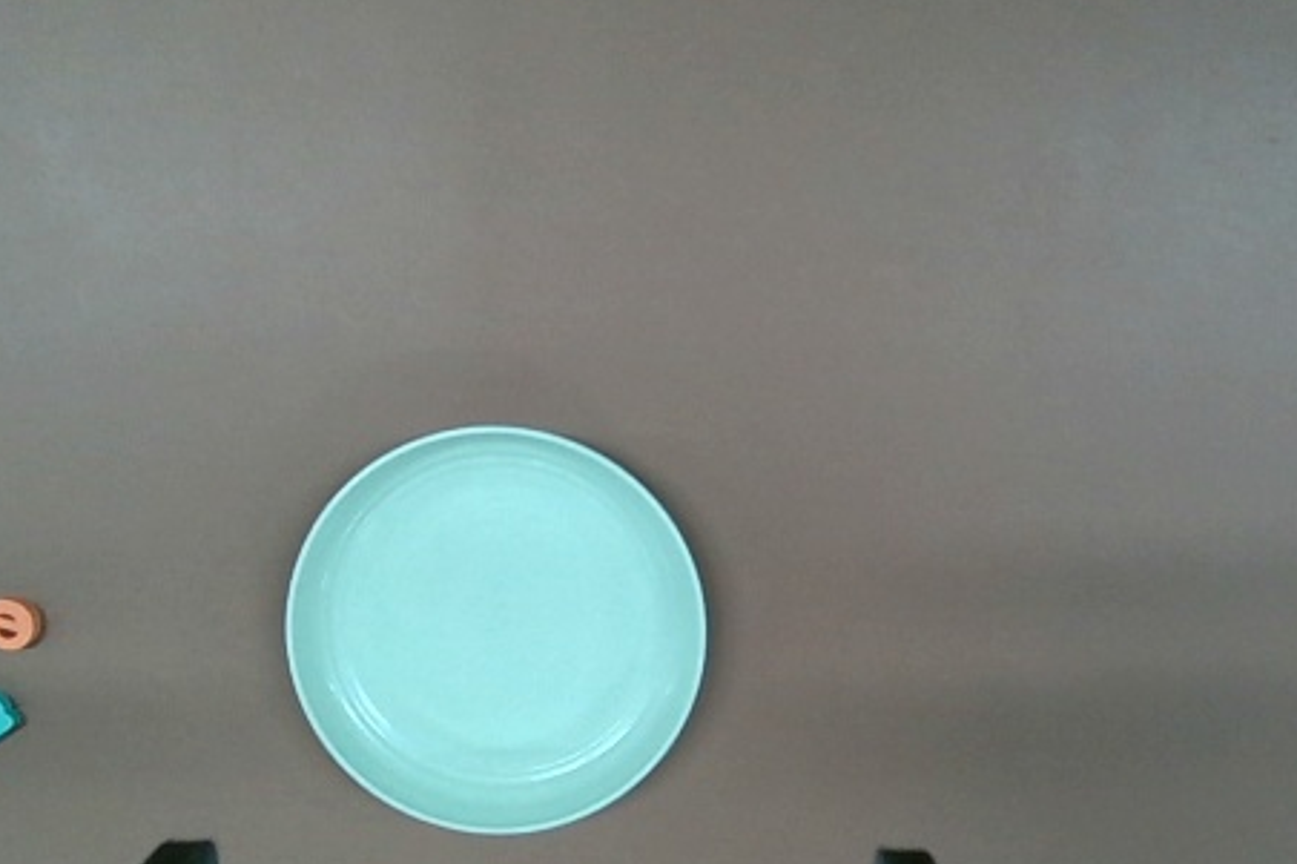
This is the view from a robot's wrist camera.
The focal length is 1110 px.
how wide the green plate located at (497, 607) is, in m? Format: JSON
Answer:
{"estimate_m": 0.198}
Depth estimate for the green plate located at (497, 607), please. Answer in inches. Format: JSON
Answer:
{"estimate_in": 21.4}
